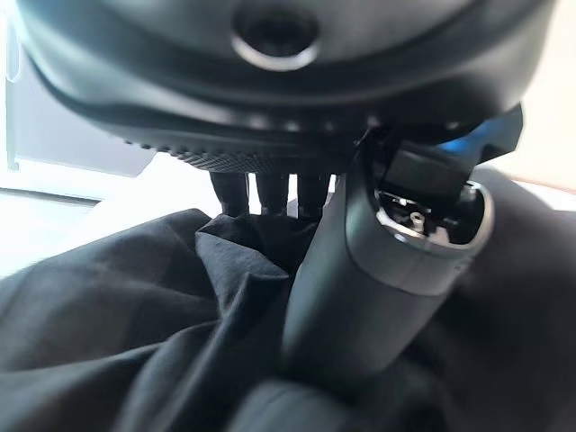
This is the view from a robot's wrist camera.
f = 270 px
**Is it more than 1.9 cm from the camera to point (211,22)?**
yes

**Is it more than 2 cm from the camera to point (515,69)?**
yes

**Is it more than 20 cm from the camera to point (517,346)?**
no

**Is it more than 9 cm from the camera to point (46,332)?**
yes

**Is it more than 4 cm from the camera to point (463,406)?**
yes

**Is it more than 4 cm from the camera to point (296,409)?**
yes

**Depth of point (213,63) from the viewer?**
around 4.9 cm

